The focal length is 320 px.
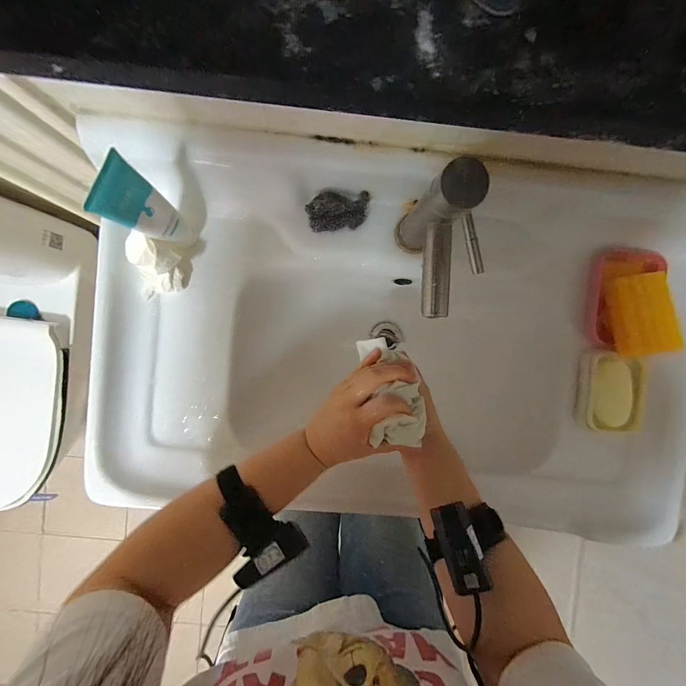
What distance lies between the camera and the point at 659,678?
439 millimetres

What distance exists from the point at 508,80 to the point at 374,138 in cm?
24.9

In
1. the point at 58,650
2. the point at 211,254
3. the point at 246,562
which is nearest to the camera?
the point at 58,650

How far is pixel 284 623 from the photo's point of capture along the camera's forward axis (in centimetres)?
43.2

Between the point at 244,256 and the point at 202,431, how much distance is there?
0.257 metres

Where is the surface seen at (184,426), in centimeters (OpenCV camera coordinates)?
(-22.8, 12.0, 45.7)

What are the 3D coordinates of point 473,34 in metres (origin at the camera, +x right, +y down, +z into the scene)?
(0.060, -0.141, 0.146)

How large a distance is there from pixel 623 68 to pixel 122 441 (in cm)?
58.2

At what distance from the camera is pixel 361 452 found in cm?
33.1

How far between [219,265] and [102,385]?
21.8 cm

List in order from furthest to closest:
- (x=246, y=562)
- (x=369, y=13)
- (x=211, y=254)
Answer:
(x=211, y=254) → (x=246, y=562) → (x=369, y=13)

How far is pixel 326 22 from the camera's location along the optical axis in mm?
145

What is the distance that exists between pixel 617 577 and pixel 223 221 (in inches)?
32.00

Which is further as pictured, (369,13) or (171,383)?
(171,383)

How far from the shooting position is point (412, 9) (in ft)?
0.474

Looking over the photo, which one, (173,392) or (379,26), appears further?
(173,392)

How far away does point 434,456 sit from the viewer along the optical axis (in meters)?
0.361

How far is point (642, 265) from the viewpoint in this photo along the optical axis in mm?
435

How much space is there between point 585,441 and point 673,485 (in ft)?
0.400

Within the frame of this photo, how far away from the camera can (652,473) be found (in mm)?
461

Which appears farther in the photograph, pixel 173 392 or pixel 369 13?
pixel 173 392

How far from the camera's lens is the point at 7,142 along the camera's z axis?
1.467 ft

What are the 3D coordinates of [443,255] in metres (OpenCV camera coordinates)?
(0.108, -0.094, 0.343)
